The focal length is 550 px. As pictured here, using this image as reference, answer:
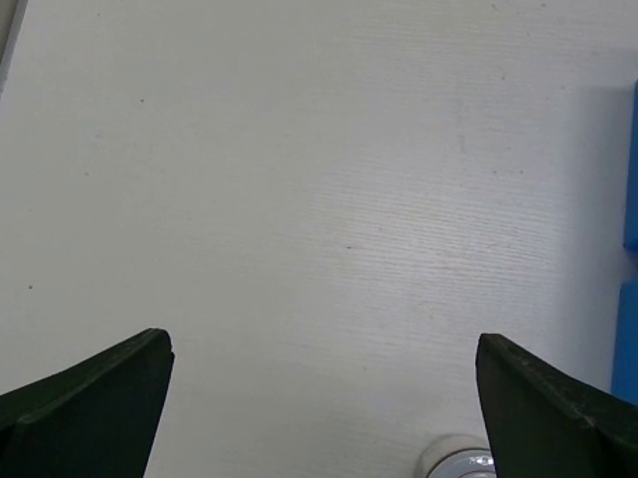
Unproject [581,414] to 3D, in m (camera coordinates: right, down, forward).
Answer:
(0.042, 0.028, 0.085)

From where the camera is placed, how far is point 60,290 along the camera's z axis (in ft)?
1.359

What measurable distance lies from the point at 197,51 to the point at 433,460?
1.149ft

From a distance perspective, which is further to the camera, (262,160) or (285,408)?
(262,160)

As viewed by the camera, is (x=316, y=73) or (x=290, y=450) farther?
(x=316, y=73)

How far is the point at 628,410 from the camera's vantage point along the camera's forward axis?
0.285ft

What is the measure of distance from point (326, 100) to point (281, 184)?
0.073m

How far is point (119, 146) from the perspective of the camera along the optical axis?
0.438 meters

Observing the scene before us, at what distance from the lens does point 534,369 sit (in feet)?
0.356

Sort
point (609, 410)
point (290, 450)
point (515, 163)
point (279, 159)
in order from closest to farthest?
1. point (609, 410)
2. point (290, 450)
3. point (515, 163)
4. point (279, 159)

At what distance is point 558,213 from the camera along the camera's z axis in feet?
1.238

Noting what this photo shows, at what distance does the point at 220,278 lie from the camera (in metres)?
0.399

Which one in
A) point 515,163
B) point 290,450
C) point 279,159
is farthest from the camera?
point 279,159

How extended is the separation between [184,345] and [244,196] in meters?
0.116

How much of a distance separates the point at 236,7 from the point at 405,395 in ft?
1.076

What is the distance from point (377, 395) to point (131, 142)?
0.880ft

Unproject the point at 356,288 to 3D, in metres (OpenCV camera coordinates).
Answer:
(0.027, 0.035, 0.383)

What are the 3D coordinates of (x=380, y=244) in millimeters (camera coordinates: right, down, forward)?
(44, 4, 389)

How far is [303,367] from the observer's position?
37.4cm

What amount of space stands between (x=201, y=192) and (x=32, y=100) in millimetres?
168

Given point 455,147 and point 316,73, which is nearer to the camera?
point 455,147

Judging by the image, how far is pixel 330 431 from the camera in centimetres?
36.1

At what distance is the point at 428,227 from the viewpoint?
0.387 metres
